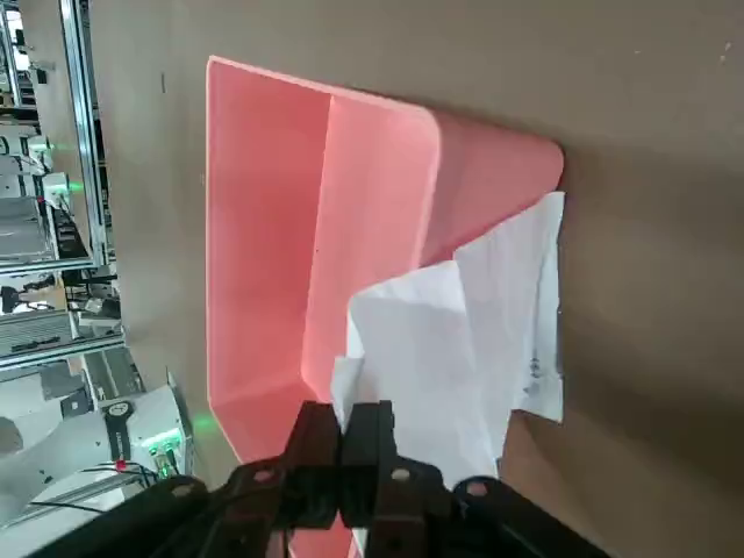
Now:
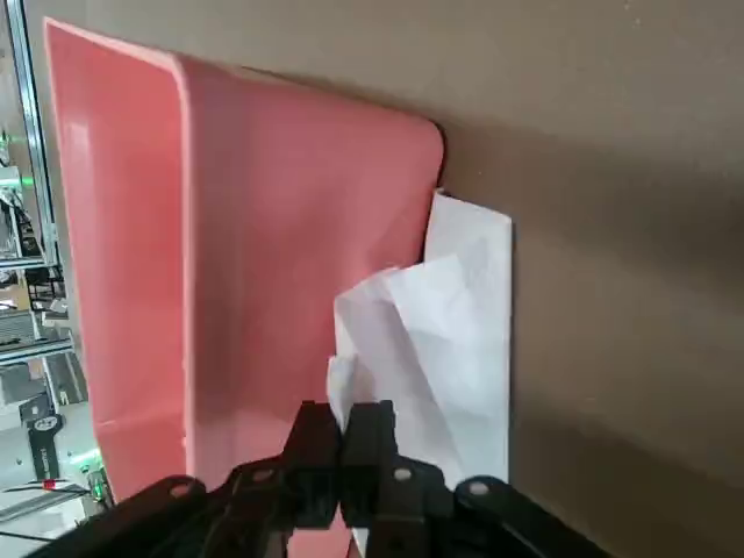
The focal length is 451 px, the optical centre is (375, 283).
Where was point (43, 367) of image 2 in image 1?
[82, 365]
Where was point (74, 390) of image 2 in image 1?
[111, 386]
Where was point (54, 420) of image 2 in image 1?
[124, 406]
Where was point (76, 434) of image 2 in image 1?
[149, 418]
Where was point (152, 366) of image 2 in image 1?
[259, 347]
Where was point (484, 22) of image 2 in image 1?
[601, 67]
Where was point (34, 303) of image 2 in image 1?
[70, 304]
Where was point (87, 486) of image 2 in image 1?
[155, 468]
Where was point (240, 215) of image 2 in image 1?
[450, 214]
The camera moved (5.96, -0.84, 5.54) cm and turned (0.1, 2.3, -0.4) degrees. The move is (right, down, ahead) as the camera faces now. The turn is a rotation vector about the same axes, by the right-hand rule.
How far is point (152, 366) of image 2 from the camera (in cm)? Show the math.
In image 1: (259, 347)
Lens distortion: small
With the camera's turn undone = (259, 347) rotated by (-0.1, -2.3, 0.4) degrees = (239, 348)
Shift in x = 239 - 152 = 87 px
Pixels from centre = 239 - 375 = -136 px
Depth = (focal length * move right - pixels from centre * move ahead) / shift = (451 * 5.96 - (-136) * 5.54) / 87 = (2687.96 - (-753.44)) / 87 = 3441.4 / 87 = 39.6 cm
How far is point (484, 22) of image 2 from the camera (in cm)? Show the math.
In image 1: (601, 67)
Lens distortion: small
With the camera's turn undone = (601, 67) rotated by (-0.1, -2.3, 0.4) degrees = (580, 74)
Shift in x = 580 - 484 = 96 px
Pixels from centre = 580 - 375 = 205 px
Depth = (focal length * move right - pixels from centre * move ahead) / shift = (451 * 5.96 - 205 * 5.54) / 96 = (2687.96 - 1135.7) / 96 = 1552.26 / 96 = 16.2 cm
